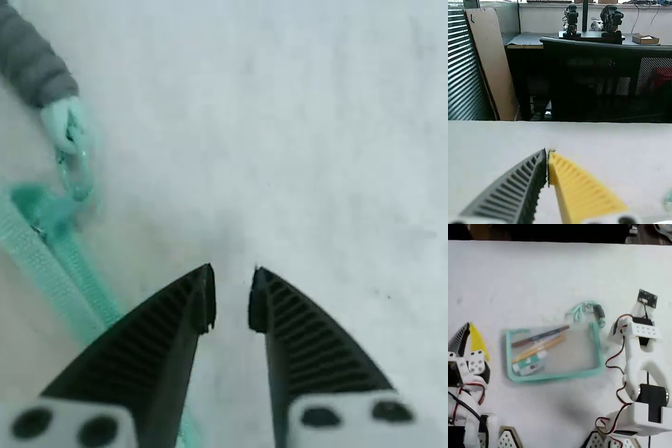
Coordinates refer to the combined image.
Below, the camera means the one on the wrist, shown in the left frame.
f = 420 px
Query: How far does the teal clasp @ [72, 139] sit from the spot at [323, 417]? A rough figure will do.
Result: 0.11 metres
Query: If you measured straight from the spot at [272, 210] to the spot at [30, 75] with a ruler, what would you get? A rough figure will do.
Result: 0.09 metres
Query: depth from camera for the teal clasp @ [72, 139]
A rough figure will do.
Result: 0.14 metres
Query: Check: the spot at [50, 26] nearer than 0.22 metres to camera?
Result: yes
Query: How far does the spot at [100, 123] lie from the point of view of this shot? A rough figure will do.
Result: 0.14 metres
